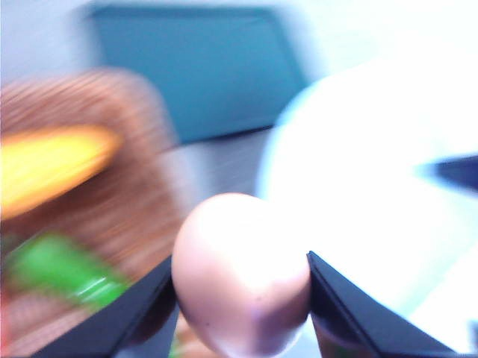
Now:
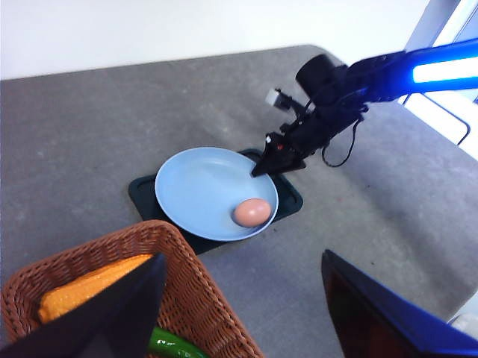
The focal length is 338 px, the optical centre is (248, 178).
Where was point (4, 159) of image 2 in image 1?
out of view
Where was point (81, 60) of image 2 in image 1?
out of view
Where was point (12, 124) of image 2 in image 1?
out of view
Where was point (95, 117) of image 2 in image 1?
out of view
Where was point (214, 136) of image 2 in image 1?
out of view
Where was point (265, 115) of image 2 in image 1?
out of view
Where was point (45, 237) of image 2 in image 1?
out of view
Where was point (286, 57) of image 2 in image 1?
out of view
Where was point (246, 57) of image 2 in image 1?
out of view
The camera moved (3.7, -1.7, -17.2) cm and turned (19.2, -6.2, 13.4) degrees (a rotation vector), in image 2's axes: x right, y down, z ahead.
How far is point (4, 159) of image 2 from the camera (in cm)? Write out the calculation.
Same point in image 1: out of view, so can't triangulate
Depth by eye ~ 53.5 cm
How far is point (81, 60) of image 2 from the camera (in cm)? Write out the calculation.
Same point in image 1: out of view, so can't triangulate
Depth by eye ~ 73.8 cm
